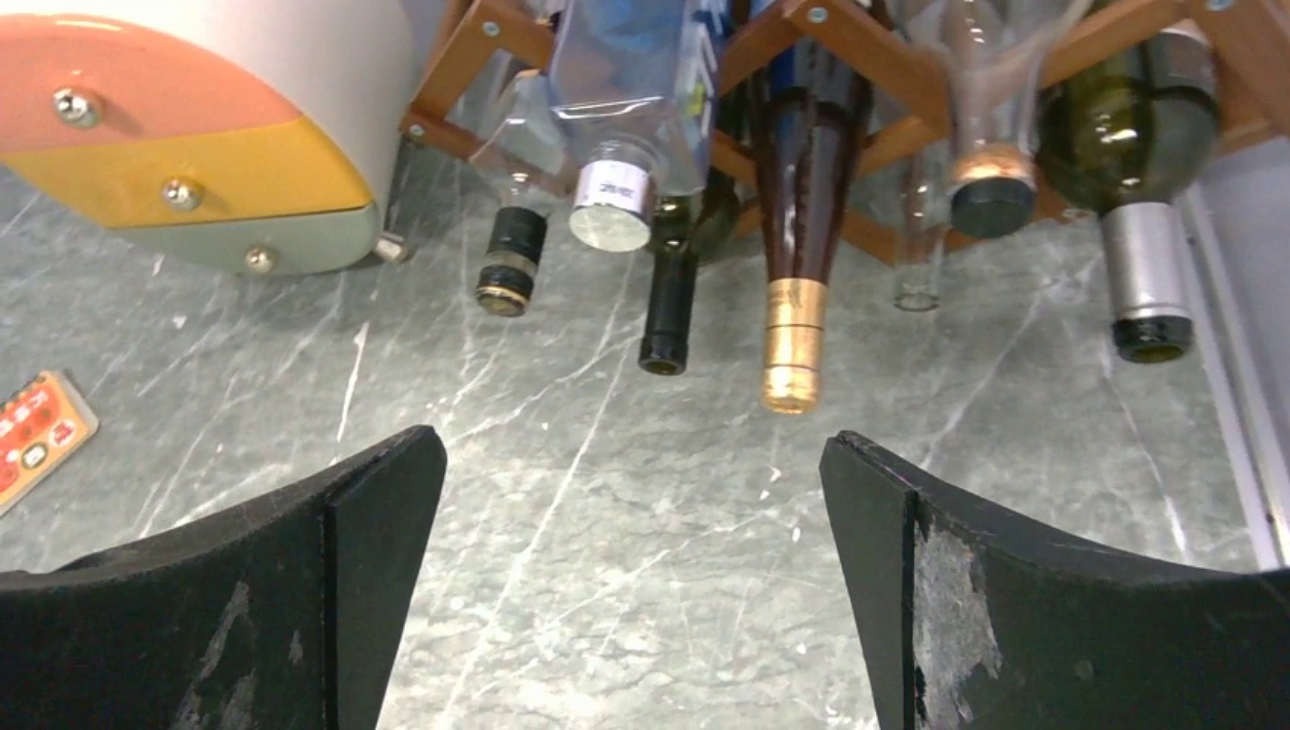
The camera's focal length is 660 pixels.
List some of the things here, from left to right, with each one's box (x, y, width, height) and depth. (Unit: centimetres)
1. orange card: [0, 371, 99, 145], 53.2 cm
2. clear glass bottle: [470, 68, 104, 248], 35.9 cm
3. clear glass bottle: [549, 0, 183, 251], 25.8 cm
4. dark green wine bottle: [637, 87, 110, 289], 40.9 cm
5. brown glass bottle: [750, 38, 123, 376], 34.4 cm
6. clear glass bottle: [888, 0, 203, 239], 25.9 cm
7. clear glass bottle: [893, 141, 56, 171], 41.8 cm
8. dark green wine bottle: [1037, 21, 183, 342], 30.7 cm

